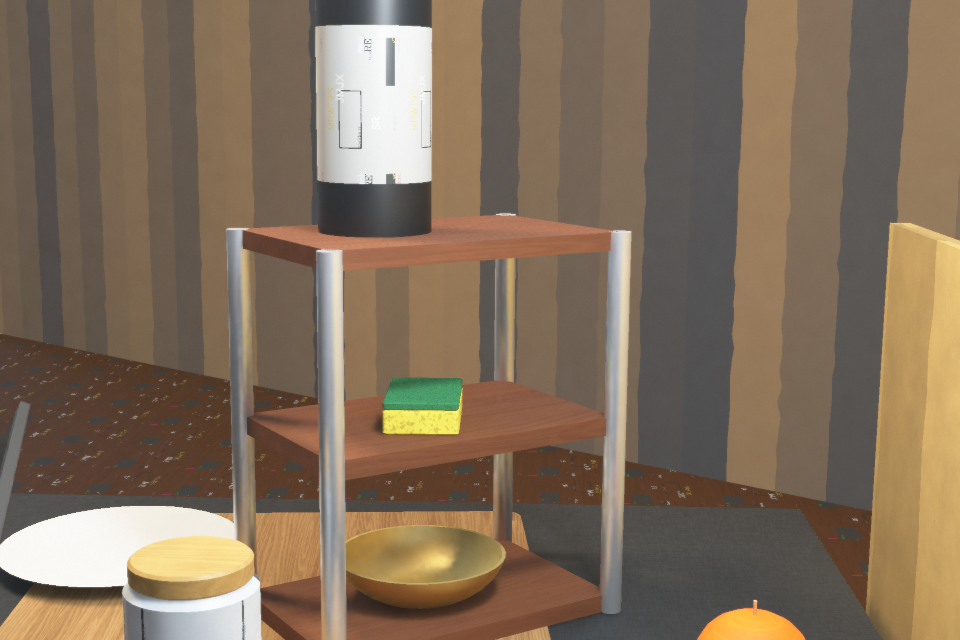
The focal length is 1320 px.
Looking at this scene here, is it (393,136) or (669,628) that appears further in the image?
(669,628)

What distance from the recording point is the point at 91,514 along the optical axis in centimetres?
128.0

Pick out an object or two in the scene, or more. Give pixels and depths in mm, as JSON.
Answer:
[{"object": "plate", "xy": [100, 542], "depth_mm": 1232}, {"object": "bowl", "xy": [422, 564], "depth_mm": 1128}]

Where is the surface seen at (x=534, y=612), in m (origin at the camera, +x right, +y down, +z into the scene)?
(0.043, 0.233, 1.049)

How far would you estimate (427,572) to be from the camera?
1121 millimetres

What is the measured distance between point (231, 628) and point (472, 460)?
300.6cm

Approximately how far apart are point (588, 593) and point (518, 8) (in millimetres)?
2957

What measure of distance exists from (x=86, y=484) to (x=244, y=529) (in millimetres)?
2633

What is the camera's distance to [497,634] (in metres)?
1.032

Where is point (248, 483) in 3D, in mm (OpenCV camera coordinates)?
(-187, 132, 1064)

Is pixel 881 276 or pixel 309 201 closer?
pixel 881 276

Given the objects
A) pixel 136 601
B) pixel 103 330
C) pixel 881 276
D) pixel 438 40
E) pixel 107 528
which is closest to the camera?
pixel 136 601

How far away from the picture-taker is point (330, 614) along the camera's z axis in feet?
3.079

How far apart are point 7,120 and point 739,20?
130.34 inches

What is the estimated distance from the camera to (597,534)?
1281 millimetres

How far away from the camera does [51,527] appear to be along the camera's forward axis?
4.084 feet

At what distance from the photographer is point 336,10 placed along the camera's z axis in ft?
3.155

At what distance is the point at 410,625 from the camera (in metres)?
1.021
